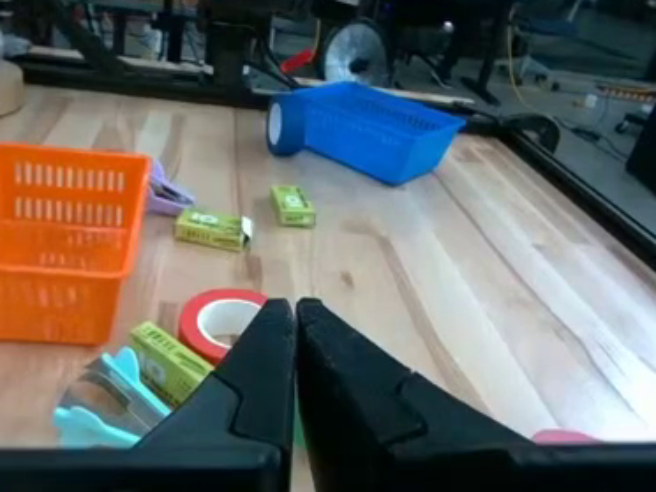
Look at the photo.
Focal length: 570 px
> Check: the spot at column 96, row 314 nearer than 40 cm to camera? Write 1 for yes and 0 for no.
1
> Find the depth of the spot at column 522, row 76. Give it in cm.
approx. 496.1 cm
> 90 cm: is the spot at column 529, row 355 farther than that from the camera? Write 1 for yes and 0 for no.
0
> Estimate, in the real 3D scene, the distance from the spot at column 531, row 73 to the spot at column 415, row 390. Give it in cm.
approx. 535.6 cm
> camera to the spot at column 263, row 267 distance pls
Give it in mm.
approx. 401 mm
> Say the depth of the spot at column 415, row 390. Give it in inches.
approx. 2.9 in
